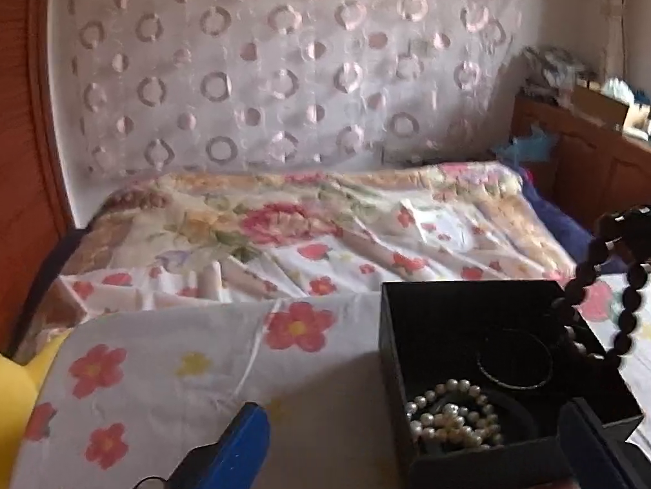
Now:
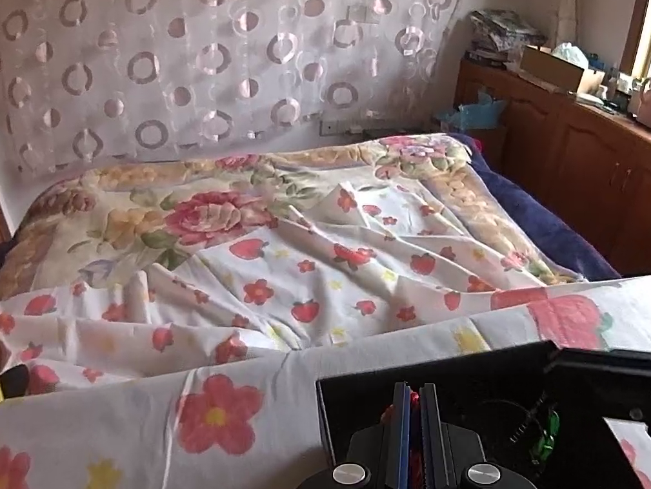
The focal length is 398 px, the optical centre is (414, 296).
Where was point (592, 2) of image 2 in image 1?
[638, 38]
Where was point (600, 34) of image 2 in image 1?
[645, 71]
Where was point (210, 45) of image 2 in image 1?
[279, 71]
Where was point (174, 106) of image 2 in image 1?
[244, 125]
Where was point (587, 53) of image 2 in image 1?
[633, 89]
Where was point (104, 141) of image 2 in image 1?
[175, 152]
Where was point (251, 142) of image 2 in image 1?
[317, 164]
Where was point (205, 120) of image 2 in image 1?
[273, 141]
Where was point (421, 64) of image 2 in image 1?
[478, 99]
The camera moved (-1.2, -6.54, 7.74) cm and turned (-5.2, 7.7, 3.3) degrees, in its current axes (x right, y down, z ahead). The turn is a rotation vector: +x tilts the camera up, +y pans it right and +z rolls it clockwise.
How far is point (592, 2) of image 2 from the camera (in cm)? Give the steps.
Match in image 1: (638, 38)
Lens distortion: too large to triangulate
Depth ≈ 145.2 cm
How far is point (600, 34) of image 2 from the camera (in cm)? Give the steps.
Match in image 1: (645, 71)
Lens distortion: too large to triangulate
Depth ≈ 151.0 cm
